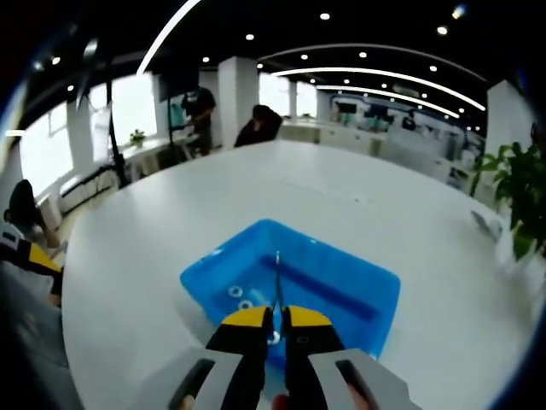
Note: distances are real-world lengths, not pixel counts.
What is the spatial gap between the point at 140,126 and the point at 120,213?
4.268 meters

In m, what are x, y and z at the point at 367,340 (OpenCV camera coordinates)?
(0.088, 0.116, 0.127)

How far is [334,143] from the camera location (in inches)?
94.90

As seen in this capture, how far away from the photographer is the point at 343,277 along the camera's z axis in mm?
170

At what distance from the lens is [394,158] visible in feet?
3.572

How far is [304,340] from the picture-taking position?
64mm

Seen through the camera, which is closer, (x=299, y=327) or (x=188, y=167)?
(x=299, y=327)

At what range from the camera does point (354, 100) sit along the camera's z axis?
4.353 m

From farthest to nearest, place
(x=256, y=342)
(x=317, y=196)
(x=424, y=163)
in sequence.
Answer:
(x=424, y=163) → (x=317, y=196) → (x=256, y=342)

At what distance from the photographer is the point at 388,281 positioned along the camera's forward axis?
136 millimetres

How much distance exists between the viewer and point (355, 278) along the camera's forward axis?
0.161m

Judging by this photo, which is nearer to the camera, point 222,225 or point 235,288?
point 235,288

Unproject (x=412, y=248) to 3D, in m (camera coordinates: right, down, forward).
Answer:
(0.231, 0.051, 0.239)

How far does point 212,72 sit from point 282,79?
7.344 ft

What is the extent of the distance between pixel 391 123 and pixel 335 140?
3290 millimetres

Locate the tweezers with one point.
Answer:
(277,280)

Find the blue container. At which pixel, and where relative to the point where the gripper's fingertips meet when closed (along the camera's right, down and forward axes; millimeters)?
(375,299), offset (97, 20, 23)

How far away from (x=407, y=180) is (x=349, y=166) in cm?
23.2

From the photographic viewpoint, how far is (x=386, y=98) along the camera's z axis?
3.986 meters
